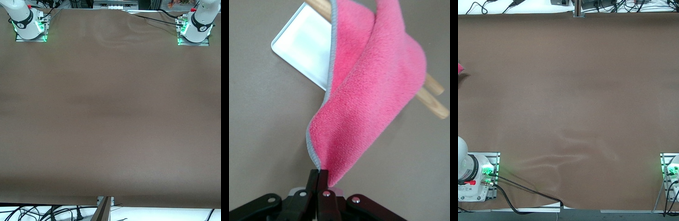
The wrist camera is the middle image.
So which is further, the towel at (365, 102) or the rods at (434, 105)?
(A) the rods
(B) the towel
A
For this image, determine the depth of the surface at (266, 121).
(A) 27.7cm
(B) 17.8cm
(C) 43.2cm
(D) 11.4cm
A
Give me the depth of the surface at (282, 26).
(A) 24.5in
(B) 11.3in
B
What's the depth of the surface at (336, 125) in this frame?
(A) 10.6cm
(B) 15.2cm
B
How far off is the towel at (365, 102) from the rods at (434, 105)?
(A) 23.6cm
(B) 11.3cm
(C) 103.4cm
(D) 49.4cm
B
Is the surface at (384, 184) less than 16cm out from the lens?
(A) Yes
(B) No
B
